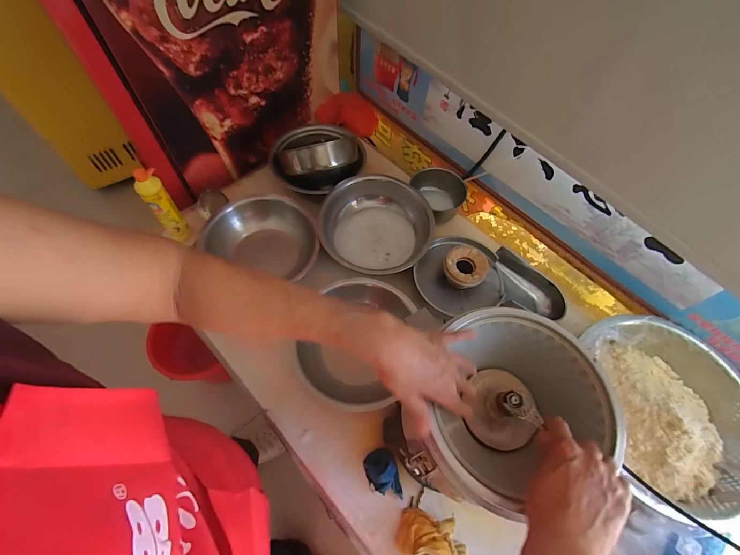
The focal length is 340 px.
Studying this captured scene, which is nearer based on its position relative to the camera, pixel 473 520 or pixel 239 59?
pixel 473 520

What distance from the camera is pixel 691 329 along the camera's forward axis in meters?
0.798

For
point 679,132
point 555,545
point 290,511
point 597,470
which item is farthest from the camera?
point 290,511

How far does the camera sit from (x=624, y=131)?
0.731 meters

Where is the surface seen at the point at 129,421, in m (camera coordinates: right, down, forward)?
(-0.158, 0.095, 0.223)

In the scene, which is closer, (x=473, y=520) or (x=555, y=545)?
(x=555, y=545)

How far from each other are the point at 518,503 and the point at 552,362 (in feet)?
0.598

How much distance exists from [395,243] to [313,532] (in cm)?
102.2

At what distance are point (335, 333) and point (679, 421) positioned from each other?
0.811m

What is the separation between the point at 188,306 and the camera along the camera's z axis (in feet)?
0.987

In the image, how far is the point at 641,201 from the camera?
748 mm

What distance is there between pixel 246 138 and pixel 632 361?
1220 mm

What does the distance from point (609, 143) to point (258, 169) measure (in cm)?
99.0

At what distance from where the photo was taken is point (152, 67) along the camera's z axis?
30.75 inches

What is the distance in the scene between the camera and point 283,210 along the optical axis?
97.5 centimetres

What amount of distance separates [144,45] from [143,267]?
2.499ft

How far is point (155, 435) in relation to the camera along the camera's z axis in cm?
24.4

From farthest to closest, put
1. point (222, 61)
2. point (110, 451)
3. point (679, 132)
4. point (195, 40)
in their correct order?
point (222, 61)
point (195, 40)
point (679, 132)
point (110, 451)

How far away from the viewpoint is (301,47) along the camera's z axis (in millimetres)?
956

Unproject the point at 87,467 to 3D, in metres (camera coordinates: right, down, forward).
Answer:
(-0.161, 0.108, 0.193)

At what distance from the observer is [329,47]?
3.395 feet

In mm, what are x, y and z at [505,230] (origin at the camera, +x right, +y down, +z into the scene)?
(426, -149, 1065)

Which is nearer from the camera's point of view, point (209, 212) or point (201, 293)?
point (201, 293)
